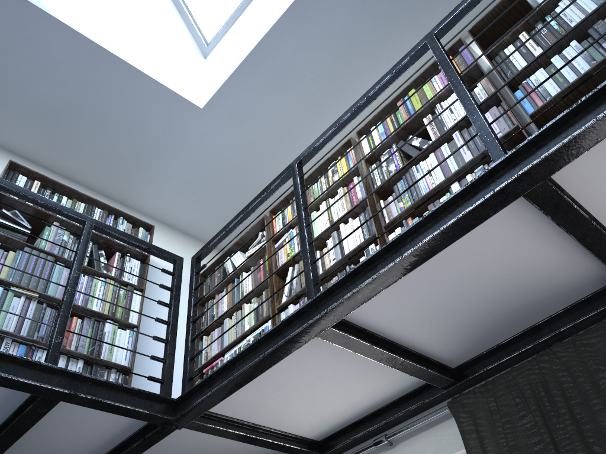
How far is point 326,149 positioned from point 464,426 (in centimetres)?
231

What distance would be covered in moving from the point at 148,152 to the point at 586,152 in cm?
310

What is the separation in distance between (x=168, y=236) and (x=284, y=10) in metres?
2.08

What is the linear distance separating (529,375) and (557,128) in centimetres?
109

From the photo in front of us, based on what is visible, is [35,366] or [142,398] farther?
[142,398]

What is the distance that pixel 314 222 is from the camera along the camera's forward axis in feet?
11.1

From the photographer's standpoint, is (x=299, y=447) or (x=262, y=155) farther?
(x=262, y=155)

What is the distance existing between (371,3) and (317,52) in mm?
452

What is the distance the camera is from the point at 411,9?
328 centimetres

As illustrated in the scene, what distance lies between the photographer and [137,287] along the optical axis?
3407mm

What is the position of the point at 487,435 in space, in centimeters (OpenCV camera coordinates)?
(72, 90, 206)

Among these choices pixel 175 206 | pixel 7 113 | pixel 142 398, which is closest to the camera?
pixel 142 398

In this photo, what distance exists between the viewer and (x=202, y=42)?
4080 mm

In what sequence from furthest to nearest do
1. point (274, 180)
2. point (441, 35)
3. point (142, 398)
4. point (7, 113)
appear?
1. point (7, 113)
2. point (274, 180)
3. point (142, 398)
4. point (441, 35)

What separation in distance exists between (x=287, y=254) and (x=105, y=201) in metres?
1.59

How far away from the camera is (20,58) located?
3263mm

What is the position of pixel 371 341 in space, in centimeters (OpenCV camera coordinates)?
(27, 54, 208)

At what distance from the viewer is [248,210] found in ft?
8.75

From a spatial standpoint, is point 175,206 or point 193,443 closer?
point 193,443

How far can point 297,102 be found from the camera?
367 cm

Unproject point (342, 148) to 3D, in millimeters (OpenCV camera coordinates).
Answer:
(267, -383, 3504)

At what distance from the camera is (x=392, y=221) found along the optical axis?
9.13ft

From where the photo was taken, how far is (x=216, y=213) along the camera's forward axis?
14.3 feet
